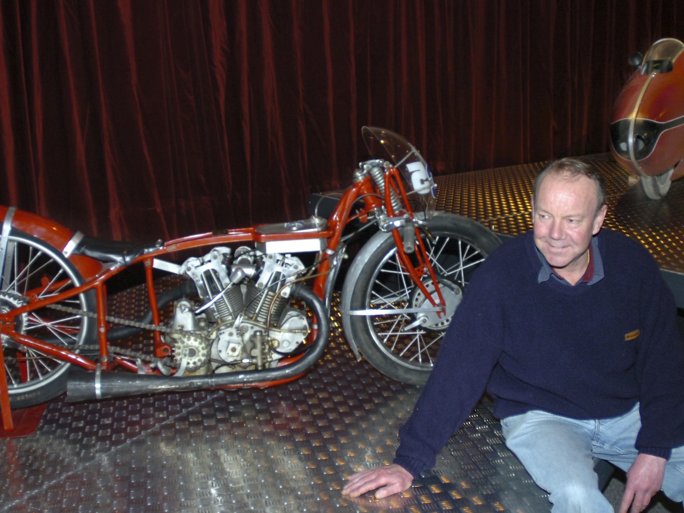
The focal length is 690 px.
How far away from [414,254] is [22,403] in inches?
67.8

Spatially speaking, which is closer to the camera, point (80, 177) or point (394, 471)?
point (394, 471)

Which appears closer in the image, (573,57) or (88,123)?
(88,123)

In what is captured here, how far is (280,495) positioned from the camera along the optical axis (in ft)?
5.52

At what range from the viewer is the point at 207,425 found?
201cm

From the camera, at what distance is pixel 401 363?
86.1 inches

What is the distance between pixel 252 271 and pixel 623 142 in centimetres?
148

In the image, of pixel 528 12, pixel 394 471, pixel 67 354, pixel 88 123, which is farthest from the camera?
pixel 528 12

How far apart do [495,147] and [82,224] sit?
100 inches

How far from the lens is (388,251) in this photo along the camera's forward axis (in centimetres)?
218

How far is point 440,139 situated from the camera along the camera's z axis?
4074 mm

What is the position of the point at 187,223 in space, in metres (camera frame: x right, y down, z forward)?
(-0.74, -0.16, 3.31)

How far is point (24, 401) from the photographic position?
2.07m

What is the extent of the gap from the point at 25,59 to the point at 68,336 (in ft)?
3.77

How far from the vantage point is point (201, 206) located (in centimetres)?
331

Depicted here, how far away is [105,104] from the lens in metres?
2.95

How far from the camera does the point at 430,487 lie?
66.5 inches

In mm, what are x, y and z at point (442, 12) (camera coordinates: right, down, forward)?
(571, -1390, 3949)

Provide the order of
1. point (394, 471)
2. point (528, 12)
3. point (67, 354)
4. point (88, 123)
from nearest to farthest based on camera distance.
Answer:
1. point (394, 471)
2. point (67, 354)
3. point (88, 123)
4. point (528, 12)

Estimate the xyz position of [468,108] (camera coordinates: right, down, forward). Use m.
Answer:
(0.76, -0.89, 4.18)

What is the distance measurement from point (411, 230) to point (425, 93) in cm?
201

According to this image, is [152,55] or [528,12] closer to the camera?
[152,55]

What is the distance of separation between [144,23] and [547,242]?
2177mm
